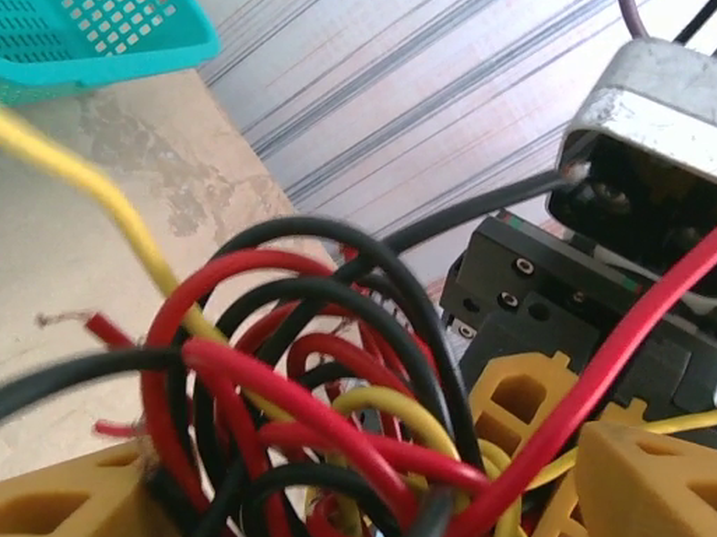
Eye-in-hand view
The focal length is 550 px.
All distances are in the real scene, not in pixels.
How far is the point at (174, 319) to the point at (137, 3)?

0.468m

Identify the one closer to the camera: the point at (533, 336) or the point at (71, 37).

the point at (533, 336)

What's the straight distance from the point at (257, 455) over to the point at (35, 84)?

0.268m

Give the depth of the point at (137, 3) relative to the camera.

0.455m

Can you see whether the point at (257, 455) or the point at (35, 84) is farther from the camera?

the point at (35, 84)

